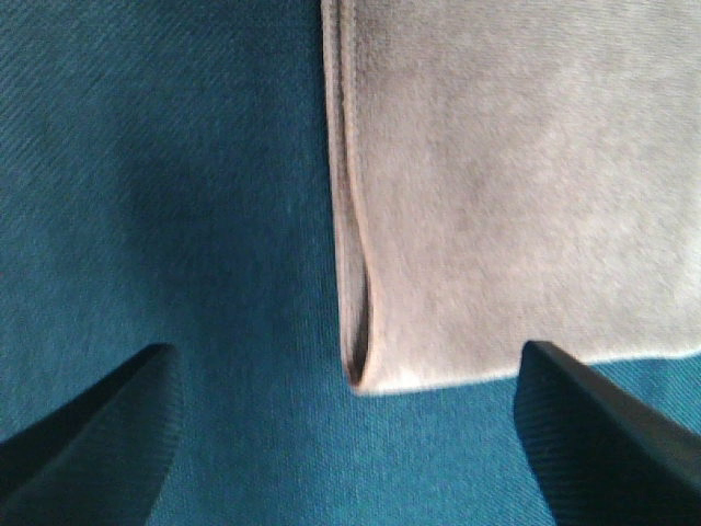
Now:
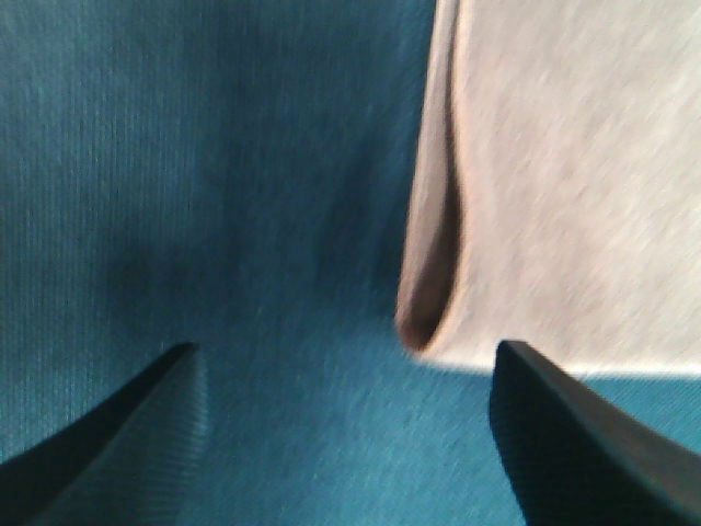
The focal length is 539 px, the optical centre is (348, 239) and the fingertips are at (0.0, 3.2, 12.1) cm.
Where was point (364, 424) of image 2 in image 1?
[331, 438]
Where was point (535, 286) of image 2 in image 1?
[448, 319]
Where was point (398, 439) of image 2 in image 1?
[361, 445]
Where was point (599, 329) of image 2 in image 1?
[511, 341]
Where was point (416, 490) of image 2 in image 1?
[384, 478]
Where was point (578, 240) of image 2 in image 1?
[483, 276]
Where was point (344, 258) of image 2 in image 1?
[291, 319]
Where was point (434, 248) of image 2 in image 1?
[361, 302]
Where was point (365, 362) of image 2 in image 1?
[323, 392]
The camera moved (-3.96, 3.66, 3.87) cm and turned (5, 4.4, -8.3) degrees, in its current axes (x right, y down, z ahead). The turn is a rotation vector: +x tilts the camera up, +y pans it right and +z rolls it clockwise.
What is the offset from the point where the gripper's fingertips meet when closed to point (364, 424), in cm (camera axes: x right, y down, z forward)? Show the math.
Same point in image 1: (331, 438)
Lens distortion: small
Without the rotation = (331, 438) rotated by (-5, -4.4, 8.3) degrees = (255, 487)
Shift in x = 255 − 364 = -109 px
Pixels from centre = 255 − 348 = -93 px
Depth = (focal length × move right − pixels from centre × move ahead) / shift = (539 × (-3.96) − (-93) × 3.87) / (-109) = (-2134.44 − (-359.91)) / (-109) = -1774.53 / (-109) = 16.3 cm
Right of the camera = (x − centre x) × depth / focal length = (364 − 348) × 16.3 / 539 = 0.5 cm
Down from the camera = (y − centre y) × depth / focal length = (424 − 239) × 16.3 / 539 = 5.6 cm
From the fingertips = (right, down, depth) − fingertips = (0.5, 5.6, 16.3) − (0.0, 3.2, 12.1) = (0.5, 2.4, 4.2) cm
If I closed now, would that point be between the fingertips? no
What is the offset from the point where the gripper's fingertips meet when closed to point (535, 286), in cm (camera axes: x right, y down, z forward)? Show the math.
Same point in image 1: (448, 319)
Lens distortion: small
Without the rotation = (448, 319) rotated by (-5, -4.4, 8.3) degrees = (391, 377)
Shift in x = 391 − 535 = -144 px
Pixels from centre = 391 − 348 = 43 px
Depth = (focal length × move right − pixels from centre × move ahead) / shift = (539 × (-3.96) − 43 × 3.87) / (-144) = (-2134.44 − 166.41) / (-144) = -2300.85 / (-144) = 16.0 cm
Right of the camera = (x − centre x) × depth / focal length = (535 − 348) × 16.0 / 539 = 5.6 cm
Down from the camera = (y − centre y) × depth / focal length = (286 − 239) × 16.0 / 539 = 1.4 cm
From the fingertips = (right, down, depth) − fingertips = (5.6, 1.4, 16.0) − (0.0, 3.2, 12.1) = (5.6, -1.8, 3.9) cm
If I closed now, would that point be between the fingertips? no
